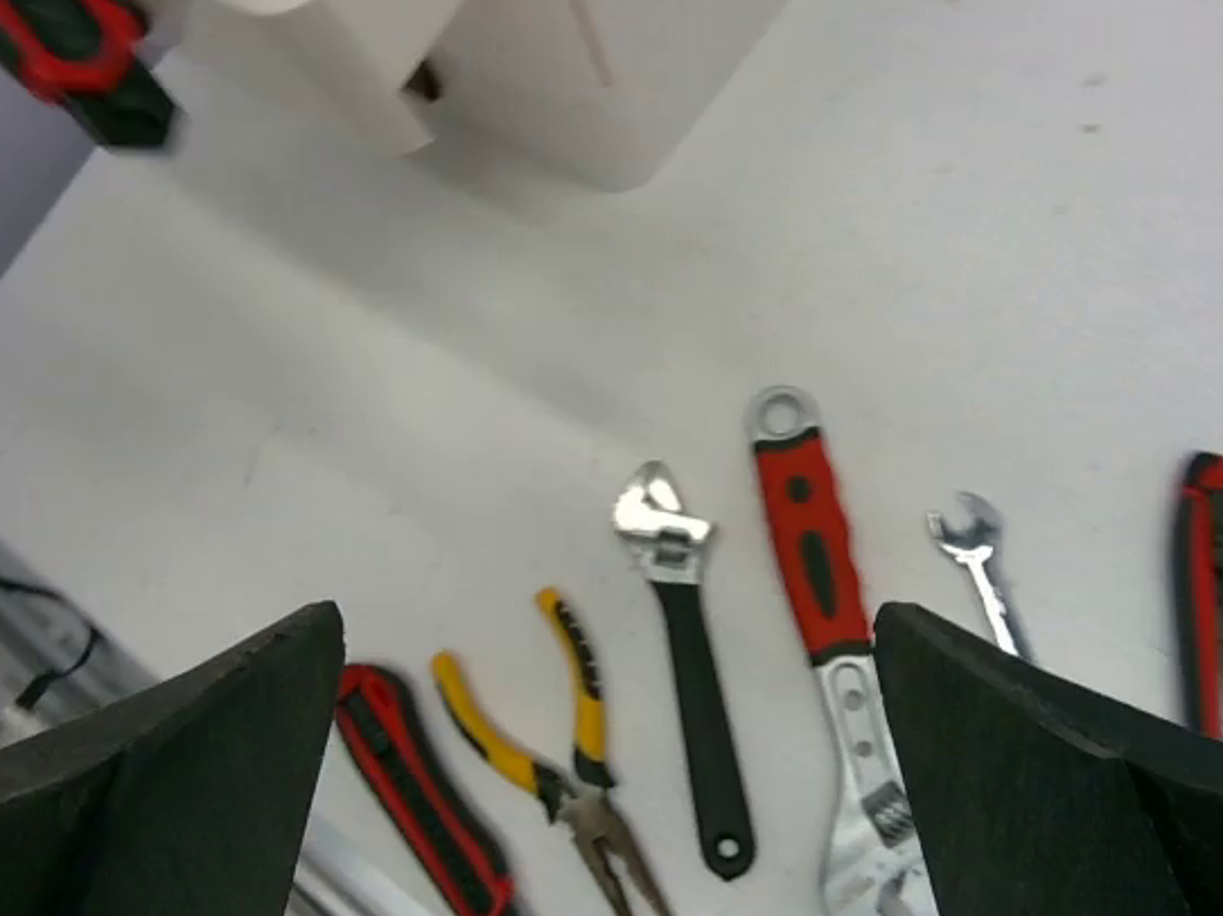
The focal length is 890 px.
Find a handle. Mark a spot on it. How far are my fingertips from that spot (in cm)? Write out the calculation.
Where the fingertips would meet: at (603, 631), depth ≈ 14.9 cm
Handle: at (723, 813), depth ≈ 38.3 cm
Forward = object depth − fingertip depth = 38.3 − 14.9 = 23.4 cm
Right of the fingertips ≈ 4.8 cm
Down from the fingertips ≈ 11.6 cm
Distance = √(forward² + right² + down²) = √(23.4² + 4.8² + 11.6²) = 26.6 cm
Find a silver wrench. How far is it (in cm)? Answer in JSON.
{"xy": [973, 547], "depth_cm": 39.1}
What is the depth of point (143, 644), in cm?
48.3
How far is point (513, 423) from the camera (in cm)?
46.4
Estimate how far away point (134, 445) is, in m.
0.521
